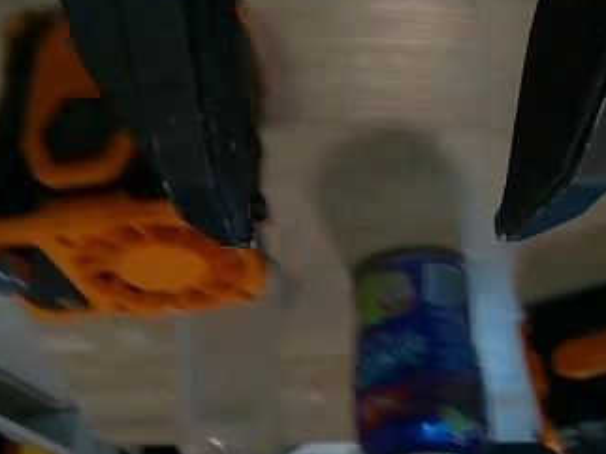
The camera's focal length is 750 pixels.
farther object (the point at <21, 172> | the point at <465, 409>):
the point at <465, 409>
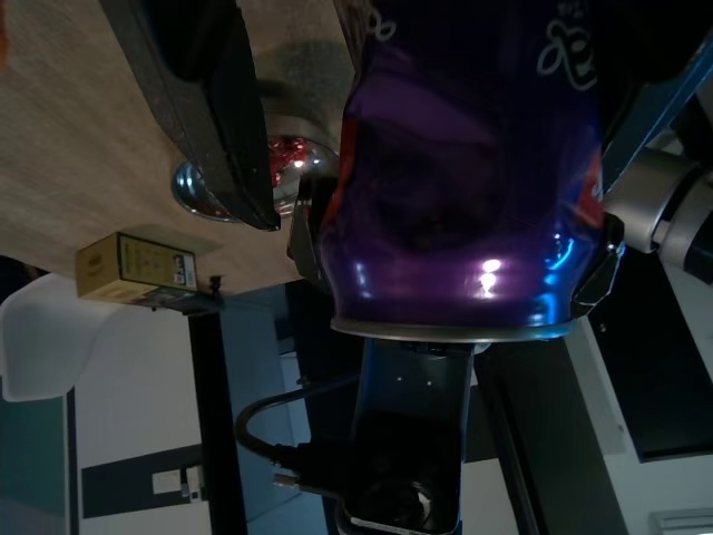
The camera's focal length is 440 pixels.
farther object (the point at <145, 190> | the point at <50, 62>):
the point at <145, 190>
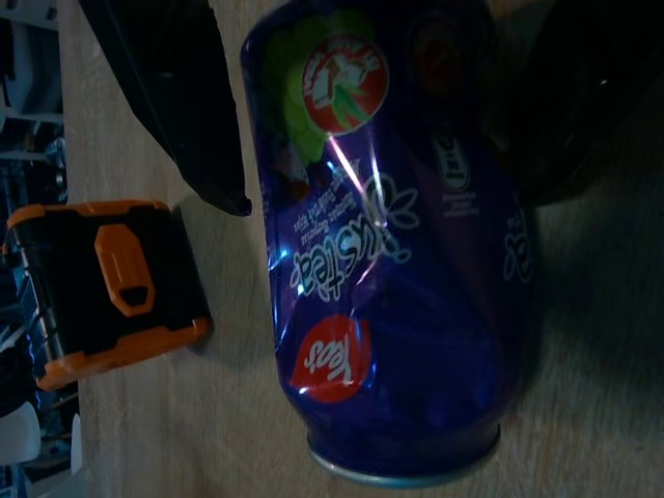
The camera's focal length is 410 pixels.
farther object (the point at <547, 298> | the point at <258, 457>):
the point at <258, 457>
